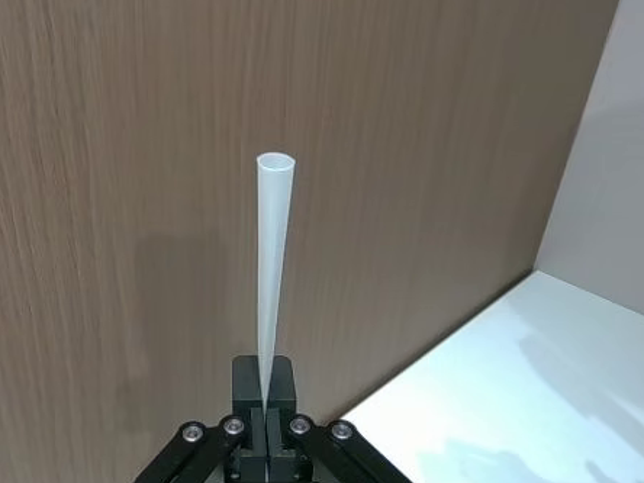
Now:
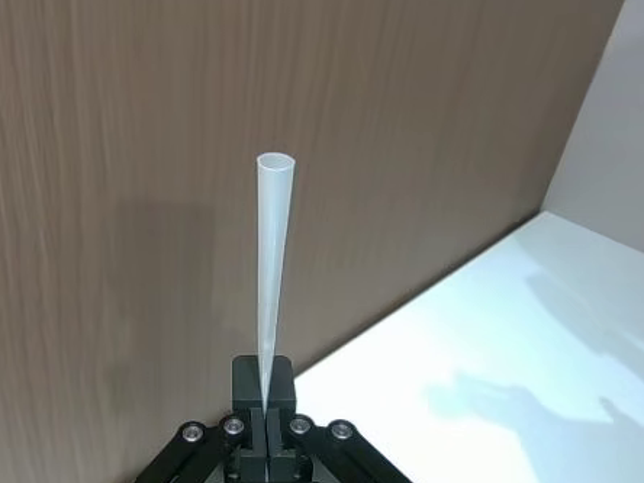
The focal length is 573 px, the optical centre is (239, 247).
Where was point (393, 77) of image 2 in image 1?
[376, 181]
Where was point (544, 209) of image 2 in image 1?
[536, 269]
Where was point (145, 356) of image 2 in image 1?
[159, 439]
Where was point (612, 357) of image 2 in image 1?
[599, 419]
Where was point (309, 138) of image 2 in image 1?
[301, 242]
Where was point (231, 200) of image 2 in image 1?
[232, 302]
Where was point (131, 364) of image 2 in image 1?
[147, 447]
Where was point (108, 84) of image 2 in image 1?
[126, 227]
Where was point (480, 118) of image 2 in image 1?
[463, 200]
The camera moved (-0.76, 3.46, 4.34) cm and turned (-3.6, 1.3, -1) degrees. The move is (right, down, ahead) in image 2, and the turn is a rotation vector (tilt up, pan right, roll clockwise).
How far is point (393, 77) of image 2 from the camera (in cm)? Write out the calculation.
In image 1: (376, 181)
Lens distortion: small
Corrected for the turn = (376, 181) rotated by (3.6, -1.3, 1) degrees = (365, 147)
Disparity in y = 147 - 77 = 70 px
Pixels from centre = 147 - 247 = -100 px
Depth = (focal length * move down - pixels from centre * move ahead) / disparity = (573 * 3.46 - (-100) * 4.34) / 70 = (1982.58 - (-434)) / 70 = 2416.58 / 70 = 34.5 cm
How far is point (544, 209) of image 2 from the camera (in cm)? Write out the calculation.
In image 1: (536, 269)
Lens distortion: small
Corrected for the turn = (536, 269) rotated by (3.6, -1.3, 1) degrees = (519, 238)
Disparity in y = 238 - 209 = 29 px
Pixels from centre = 238 - 247 = -9 px
Depth = (focal length * move down - pixels from centre * move ahead) / disparity = (573 * 3.46 - (-9) * 4.34) / 29 = (1982.58 - (-39.06)) / 29 = 2021.64 / 29 = 69.7 cm
